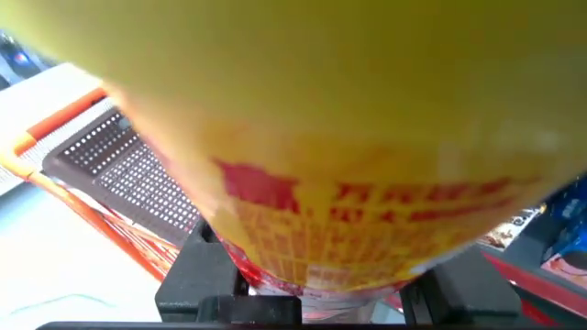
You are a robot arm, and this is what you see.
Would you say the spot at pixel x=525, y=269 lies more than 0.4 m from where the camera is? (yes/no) yes
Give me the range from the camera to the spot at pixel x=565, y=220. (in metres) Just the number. 0.672
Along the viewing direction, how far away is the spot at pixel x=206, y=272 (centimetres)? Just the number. 7.5
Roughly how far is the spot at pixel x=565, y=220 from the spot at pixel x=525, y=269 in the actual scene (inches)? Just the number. 5.5
